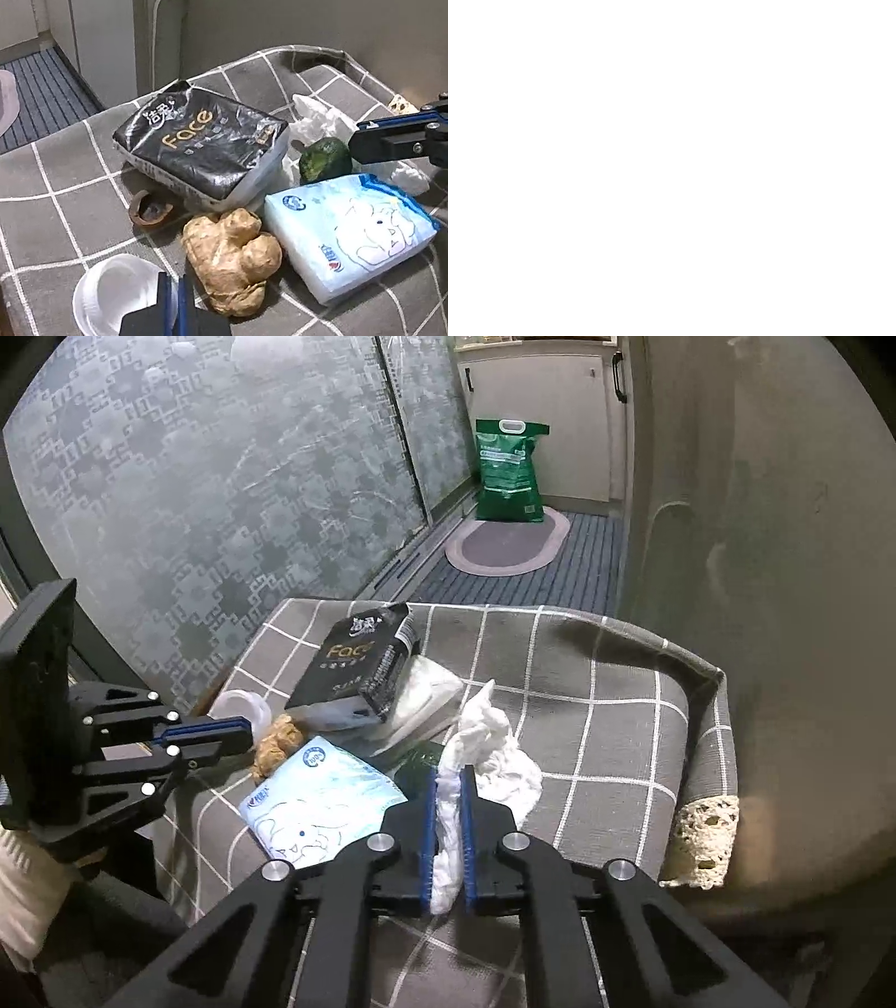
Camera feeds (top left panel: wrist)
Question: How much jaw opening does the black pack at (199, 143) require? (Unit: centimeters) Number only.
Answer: 8.0

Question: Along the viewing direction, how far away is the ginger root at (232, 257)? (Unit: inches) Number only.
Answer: 5.1

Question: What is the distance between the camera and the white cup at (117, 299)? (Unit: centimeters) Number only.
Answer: 12.8

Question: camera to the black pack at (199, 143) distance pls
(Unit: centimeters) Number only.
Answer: 15.6

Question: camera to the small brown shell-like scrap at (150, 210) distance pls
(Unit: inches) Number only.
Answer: 6.3

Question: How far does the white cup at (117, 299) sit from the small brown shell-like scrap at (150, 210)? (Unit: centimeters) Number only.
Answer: 4.9

